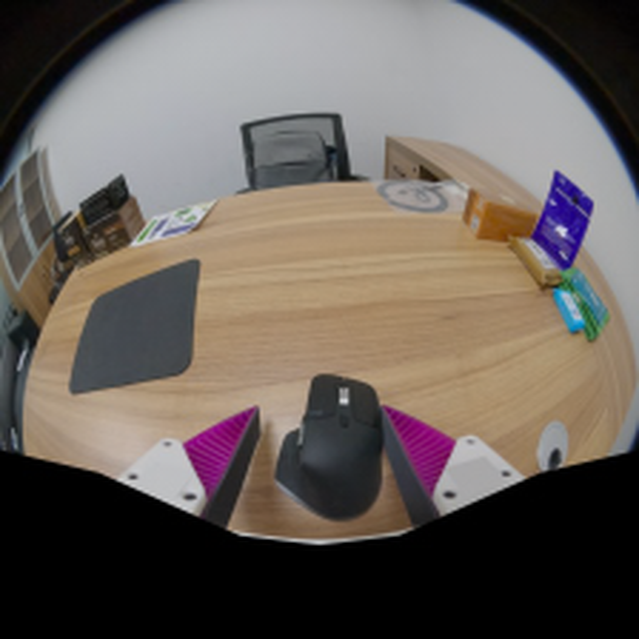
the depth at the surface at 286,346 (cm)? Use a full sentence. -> Measured from the camera, the surface at 286,346 is 25.3 cm away.
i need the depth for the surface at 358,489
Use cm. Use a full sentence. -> The camera is separated from the surface at 358,489 by 13.0 cm.
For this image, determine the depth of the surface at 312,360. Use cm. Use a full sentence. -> In camera coordinates, the surface at 312,360 has a depth of 24.1 cm.
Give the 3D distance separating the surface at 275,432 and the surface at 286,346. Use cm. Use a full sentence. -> The surface at 275,432 and the surface at 286,346 sit about 8.9 cm from each other.
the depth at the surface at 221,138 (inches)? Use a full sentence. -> Along the camera's viewing axis, the surface at 221,138 is 46.8 in out.
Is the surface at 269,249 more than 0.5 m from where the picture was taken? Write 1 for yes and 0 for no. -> 0
